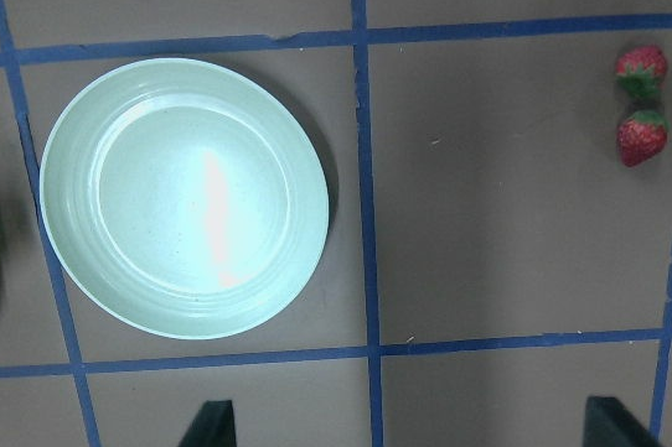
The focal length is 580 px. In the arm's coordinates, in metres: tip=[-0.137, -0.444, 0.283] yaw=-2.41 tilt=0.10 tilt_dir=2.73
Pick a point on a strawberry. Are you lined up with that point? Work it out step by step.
Strawberry: pixel (642, 135)
Going straight down, the gripper lands at: (373, 209)
Gap right in the picture ≈ 0.182 m
Gap up in the picture ≈ 0.052 m
Picture right, in the arm's axes = (cos(yaw), sin(yaw)) = (cos(-2.41), sin(-2.41)) = (-0.744, -0.668)
Picture up, in the arm's axes = (-sin(yaw), cos(yaw)) = (0.668, -0.744)
Move = gap right * picture right + gap up * picture up = 0.182 * (-0.744, -0.668) + 0.052 * (0.668, -0.744) = (-0.101, -0.160) m
Goal = tip + move = (-0.137, -0.444) + (-0.101, -0.160) = (-0.238, -0.604) m
Length of the move = sqrt((-0.101)^2 + (-0.160)^2) = 0.189 m
Lined up (within 0.02 m)? 0.189 >= 0.02, so no
